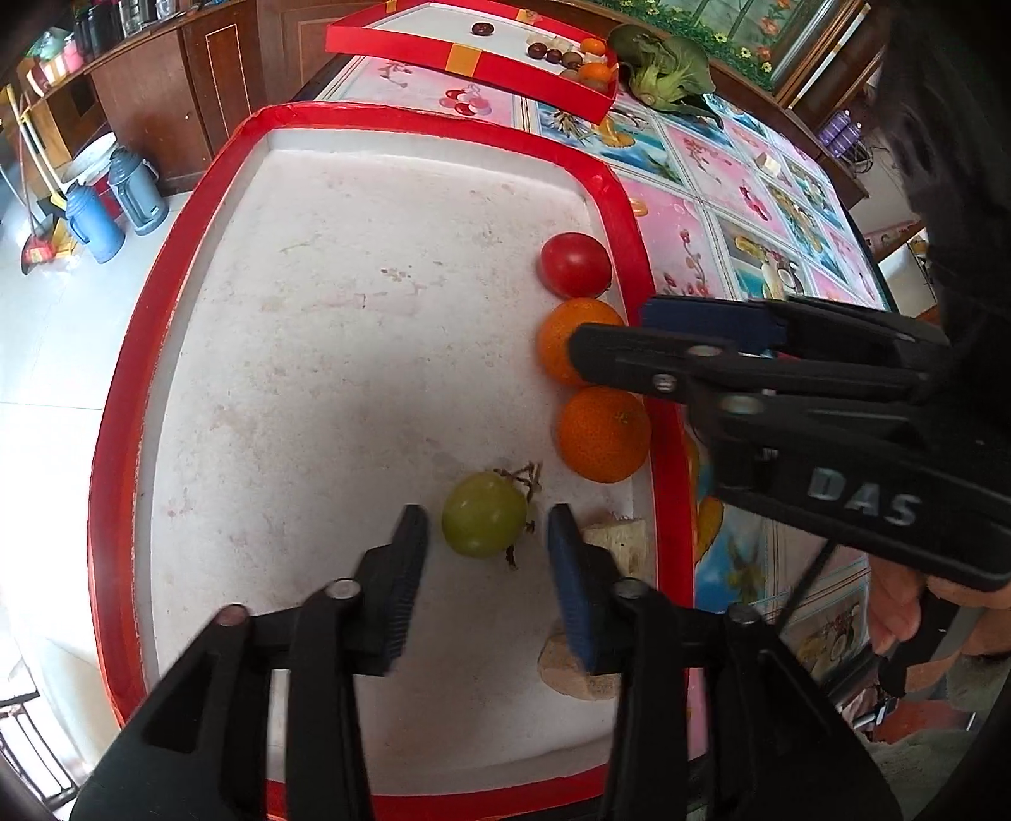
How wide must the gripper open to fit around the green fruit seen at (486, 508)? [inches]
The green fruit seen at (486, 508): about 0.9 in.
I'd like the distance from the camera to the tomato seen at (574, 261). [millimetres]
I'd say 152 mm.
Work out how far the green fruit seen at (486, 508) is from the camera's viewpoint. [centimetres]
I'd estimate 10.9 cm.
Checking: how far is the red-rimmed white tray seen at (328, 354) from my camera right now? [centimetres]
It's about 13.5 cm away.
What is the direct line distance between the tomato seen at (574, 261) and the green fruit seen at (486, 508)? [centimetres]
Roughly 10.7 cm.
